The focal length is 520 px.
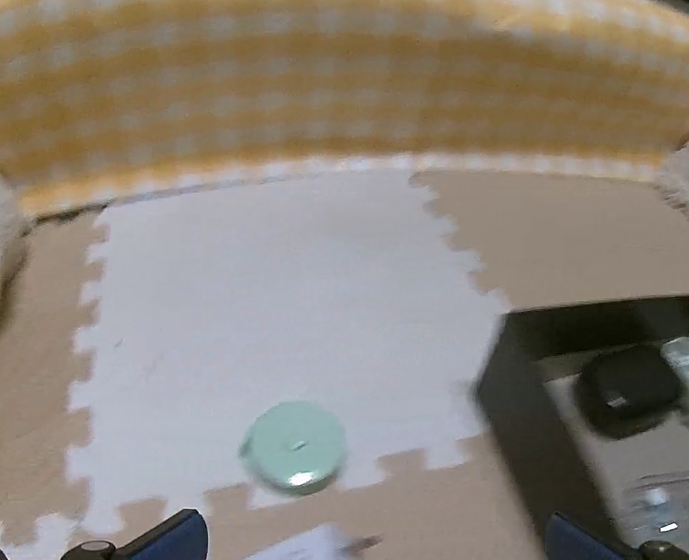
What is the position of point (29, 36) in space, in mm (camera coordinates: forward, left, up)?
(295, 228, 193)

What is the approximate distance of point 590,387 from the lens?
0.904 ft

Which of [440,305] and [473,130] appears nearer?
[440,305]

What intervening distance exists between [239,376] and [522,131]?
0.375m

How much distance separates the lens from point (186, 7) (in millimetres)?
321

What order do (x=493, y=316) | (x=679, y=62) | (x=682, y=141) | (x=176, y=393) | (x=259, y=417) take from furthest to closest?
(x=682, y=141)
(x=679, y=62)
(x=493, y=316)
(x=176, y=393)
(x=259, y=417)

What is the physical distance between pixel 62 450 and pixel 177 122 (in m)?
0.276

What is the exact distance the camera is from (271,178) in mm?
467

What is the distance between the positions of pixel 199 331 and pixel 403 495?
16.8 centimetres

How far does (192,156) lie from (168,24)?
138 millimetres

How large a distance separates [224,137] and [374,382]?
26.1 centimetres

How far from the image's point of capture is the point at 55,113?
0.357m

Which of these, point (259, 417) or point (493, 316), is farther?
point (493, 316)

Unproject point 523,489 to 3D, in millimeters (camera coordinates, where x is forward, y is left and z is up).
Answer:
(240, -94, -107)

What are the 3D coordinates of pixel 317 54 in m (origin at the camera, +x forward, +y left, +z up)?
(0.379, 0.023, 0.181)

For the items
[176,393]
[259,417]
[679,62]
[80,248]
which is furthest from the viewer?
[679,62]

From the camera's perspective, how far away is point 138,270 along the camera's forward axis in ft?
1.207

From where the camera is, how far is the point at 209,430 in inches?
10.63

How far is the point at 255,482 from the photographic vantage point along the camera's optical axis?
248 millimetres

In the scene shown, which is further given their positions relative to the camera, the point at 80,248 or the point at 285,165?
the point at 285,165

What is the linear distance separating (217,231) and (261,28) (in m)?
0.165

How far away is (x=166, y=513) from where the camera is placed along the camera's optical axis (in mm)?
230

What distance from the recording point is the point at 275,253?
388mm
